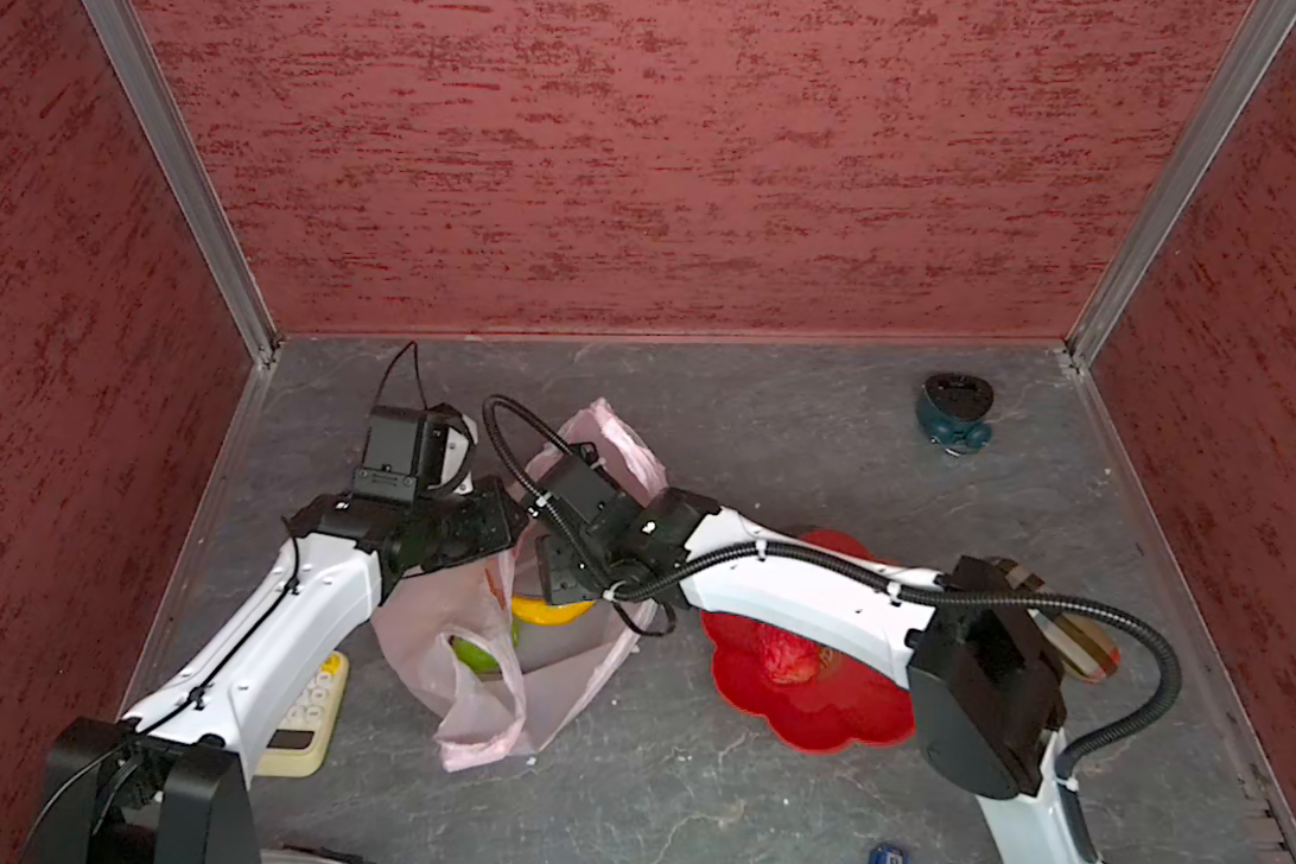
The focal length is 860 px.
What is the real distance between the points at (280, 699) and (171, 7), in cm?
77.6
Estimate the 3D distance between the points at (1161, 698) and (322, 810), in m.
0.73
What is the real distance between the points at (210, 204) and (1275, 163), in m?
1.23
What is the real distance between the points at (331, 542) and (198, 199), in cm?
67.4
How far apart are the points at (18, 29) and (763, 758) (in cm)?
98.4
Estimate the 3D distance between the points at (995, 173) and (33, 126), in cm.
103.7
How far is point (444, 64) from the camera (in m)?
0.94
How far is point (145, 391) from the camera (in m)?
0.98
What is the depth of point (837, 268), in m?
1.18
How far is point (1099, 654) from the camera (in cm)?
91.3
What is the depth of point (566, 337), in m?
1.27
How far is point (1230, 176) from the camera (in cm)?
98.7
